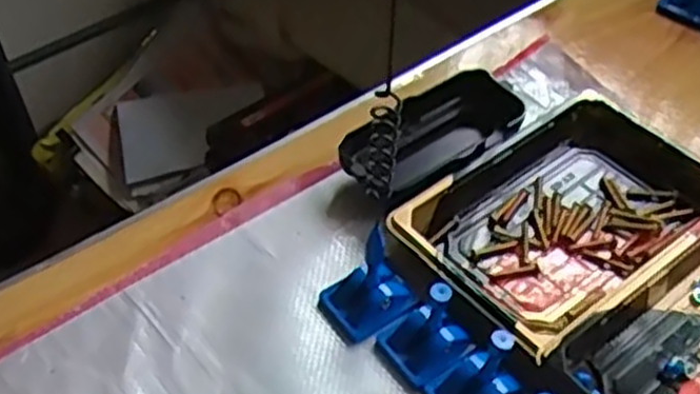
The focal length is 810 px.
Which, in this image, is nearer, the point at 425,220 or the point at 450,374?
the point at 450,374

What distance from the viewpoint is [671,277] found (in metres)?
0.42

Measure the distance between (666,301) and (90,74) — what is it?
996 mm

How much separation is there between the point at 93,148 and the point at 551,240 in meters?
0.87

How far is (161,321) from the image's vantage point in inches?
16.25

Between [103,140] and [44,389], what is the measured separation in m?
0.83

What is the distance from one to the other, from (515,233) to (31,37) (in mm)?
895

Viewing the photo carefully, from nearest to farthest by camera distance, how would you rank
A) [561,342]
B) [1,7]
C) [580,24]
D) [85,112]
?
[561,342] < [580,24] < [1,7] < [85,112]

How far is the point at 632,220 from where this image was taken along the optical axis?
18.03 inches

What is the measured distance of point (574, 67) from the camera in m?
0.54

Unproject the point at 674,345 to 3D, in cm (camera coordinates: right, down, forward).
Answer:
(15.7, 7.2, 40.3)

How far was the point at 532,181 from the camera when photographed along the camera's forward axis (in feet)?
1.57

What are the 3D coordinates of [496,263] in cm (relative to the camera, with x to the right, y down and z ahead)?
(7.8, 3.6, 44.1)

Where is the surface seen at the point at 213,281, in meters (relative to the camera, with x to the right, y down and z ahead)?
(-0.074, 0.046, 0.432)

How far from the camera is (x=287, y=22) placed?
1202 mm

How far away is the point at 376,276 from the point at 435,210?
0.06m

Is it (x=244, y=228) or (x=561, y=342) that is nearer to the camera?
(x=561, y=342)

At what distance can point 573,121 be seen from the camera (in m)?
0.50

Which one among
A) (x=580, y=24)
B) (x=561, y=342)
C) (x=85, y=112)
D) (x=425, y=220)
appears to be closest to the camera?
(x=561, y=342)

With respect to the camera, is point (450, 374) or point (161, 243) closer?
point (450, 374)

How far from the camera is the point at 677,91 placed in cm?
54.4

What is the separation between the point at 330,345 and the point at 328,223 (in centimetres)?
8.0

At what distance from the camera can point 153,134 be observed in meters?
1.16
